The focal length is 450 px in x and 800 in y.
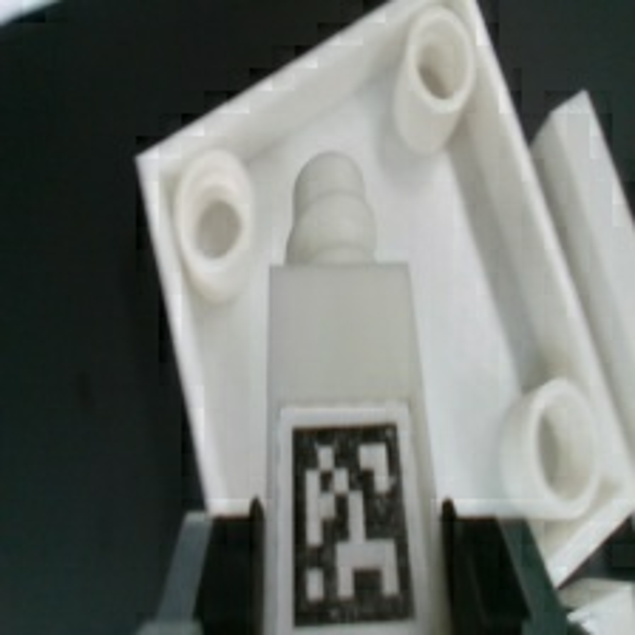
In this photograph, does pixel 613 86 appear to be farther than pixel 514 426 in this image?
Yes

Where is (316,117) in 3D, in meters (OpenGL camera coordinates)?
(-0.003, 0.058, -0.235)

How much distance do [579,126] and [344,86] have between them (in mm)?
116

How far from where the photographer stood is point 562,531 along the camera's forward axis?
0.193 meters

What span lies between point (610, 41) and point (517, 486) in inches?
6.52

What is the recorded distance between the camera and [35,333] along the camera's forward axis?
20.7cm

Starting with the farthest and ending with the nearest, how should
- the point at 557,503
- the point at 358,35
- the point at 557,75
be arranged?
the point at 557,75, the point at 358,35, the point at 557,503

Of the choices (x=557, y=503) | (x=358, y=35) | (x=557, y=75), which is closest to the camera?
(x=557, y=503)

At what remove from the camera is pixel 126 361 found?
0.683 feet

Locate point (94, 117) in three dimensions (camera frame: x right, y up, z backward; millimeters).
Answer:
(-114, 55, -226)

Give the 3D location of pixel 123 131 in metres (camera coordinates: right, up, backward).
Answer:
(-0.100, 0.051, -0.226)

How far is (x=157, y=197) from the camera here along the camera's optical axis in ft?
0.651

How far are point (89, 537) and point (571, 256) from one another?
23.3cm

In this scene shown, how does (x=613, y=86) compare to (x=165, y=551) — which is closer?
(x=165, y=551)

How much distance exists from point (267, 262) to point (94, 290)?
81mm

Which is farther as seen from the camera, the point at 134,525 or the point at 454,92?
the point at 454,92

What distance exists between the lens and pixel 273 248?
222mm

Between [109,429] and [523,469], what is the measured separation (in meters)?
0.186

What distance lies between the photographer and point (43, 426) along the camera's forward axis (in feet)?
0.659

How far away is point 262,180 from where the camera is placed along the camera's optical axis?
0.227 meters

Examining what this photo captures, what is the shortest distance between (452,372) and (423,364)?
14mm

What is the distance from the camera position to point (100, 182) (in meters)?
0.220

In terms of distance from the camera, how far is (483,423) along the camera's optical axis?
217 millimetres
